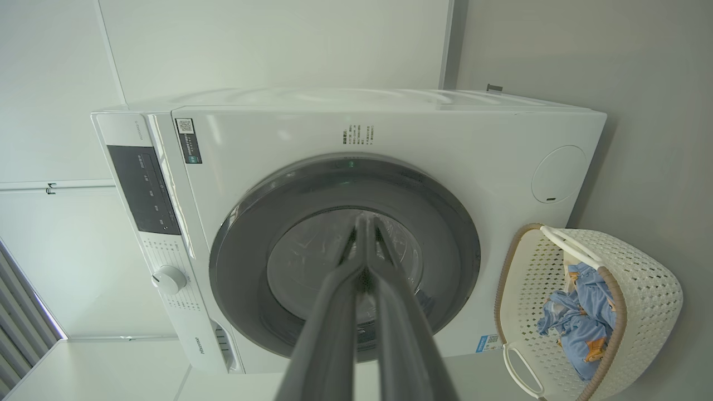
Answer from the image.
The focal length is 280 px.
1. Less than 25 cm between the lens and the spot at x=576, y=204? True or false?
False
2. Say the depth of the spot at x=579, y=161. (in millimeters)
456 mm from the camera.
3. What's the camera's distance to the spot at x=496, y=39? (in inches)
Roughly 29.6 in from the viewpoint.
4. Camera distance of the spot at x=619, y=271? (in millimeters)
Approximately 330 mm.
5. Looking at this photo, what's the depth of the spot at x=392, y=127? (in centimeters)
Depth: 39.7 cm.
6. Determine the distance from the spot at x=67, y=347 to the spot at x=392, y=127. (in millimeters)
Straight line: 1583 mm.
